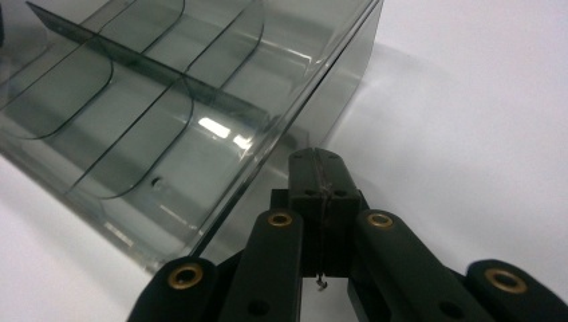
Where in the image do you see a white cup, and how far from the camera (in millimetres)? I can't answer that: there isn't a white cup in the photo.
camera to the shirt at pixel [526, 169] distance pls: The camera can't see the shirt from here.
Check whether the point at [73, 108] lies at a greater depth than the point at [201, 185]. Write 1 for yes and 0 for no. 1
Are the camera and the box at pixel [166, 134] more than 330 millimetres apart? Write 1 for yes and 0 for no. 0
